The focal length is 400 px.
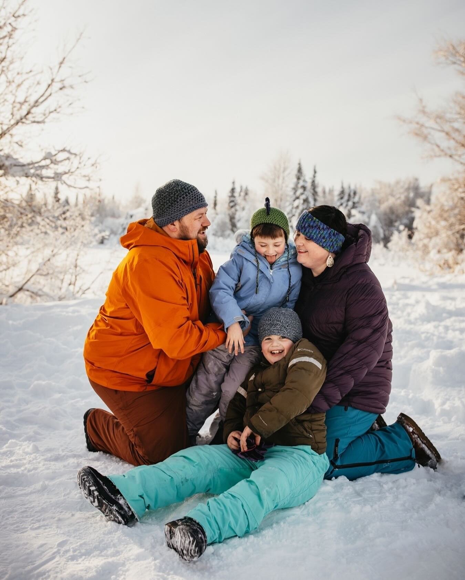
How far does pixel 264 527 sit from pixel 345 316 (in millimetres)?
1398

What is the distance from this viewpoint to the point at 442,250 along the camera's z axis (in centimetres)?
1423

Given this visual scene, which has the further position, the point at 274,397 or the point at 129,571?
the point at 274,397

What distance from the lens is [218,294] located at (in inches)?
115

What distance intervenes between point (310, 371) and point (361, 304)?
0.61 meters

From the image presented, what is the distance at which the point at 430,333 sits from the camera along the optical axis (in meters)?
5.26

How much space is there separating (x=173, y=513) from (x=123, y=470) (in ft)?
2.29

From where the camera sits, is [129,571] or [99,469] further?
[99,469]

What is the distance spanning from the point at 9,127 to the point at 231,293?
24.1 ft

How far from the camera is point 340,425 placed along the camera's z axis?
8.93 feet

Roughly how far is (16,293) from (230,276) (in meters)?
7.38

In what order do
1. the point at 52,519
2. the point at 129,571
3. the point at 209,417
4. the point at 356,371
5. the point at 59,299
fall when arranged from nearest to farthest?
the point at 129,571
the point at 52,519
the point at 356,371
the point at 209,417
the point at 59,299

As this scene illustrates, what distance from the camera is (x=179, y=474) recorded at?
7.50ft

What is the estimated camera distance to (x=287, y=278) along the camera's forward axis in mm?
3072

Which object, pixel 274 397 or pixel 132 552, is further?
pixel 274 397

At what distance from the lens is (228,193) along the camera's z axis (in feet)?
150

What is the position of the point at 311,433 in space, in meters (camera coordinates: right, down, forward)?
(0.49, 0.90, 2.50)

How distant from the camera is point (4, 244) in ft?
27.8

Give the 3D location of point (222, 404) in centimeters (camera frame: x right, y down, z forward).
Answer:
(-8, 85, 297)

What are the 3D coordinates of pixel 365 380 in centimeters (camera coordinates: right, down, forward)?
(93, 63, 279)

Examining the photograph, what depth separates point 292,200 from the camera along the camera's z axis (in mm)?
38188

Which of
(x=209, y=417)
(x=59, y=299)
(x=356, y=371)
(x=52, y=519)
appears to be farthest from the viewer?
(x=59, y=299)

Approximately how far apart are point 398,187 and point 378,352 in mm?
53356
